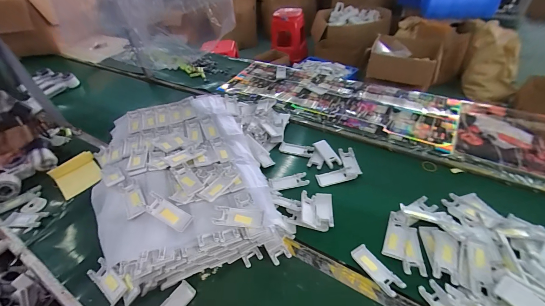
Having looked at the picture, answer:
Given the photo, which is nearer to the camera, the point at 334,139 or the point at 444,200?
the point at 444,200

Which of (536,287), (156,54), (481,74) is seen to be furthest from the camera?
(481,74)

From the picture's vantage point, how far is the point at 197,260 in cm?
50.0

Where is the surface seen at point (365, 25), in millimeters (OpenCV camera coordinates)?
(871, -1202, 2380)

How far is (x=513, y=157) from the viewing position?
0.70 metres

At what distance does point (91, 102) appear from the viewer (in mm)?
1507

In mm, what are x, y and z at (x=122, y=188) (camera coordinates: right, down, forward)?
(-337, 80, 568)

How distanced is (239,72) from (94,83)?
1043mm

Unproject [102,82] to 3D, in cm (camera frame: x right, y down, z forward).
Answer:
(-106.7, -44.3, 158.9)

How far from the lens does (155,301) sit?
0.52 meters

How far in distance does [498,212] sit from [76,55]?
7.440 feet

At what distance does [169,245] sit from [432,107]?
92.2 centimetres

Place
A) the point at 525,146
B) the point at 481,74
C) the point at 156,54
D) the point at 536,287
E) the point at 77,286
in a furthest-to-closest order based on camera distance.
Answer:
the point at 481,74, the point at 156,54, the point at 525,146, the point at 77,286, the point at 536,287

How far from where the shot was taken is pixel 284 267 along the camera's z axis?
0.53 meters

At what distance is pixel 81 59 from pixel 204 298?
1.83m

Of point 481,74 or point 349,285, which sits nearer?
point 349,285

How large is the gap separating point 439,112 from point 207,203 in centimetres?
81.6

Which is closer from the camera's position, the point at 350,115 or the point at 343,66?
the point at 350,115

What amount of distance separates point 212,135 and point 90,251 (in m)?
0.41

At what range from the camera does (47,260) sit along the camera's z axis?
59.2 centimetres

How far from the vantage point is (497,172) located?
66.9cm

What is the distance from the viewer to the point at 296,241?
57.8 centimetres

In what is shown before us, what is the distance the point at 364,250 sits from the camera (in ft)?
1.79
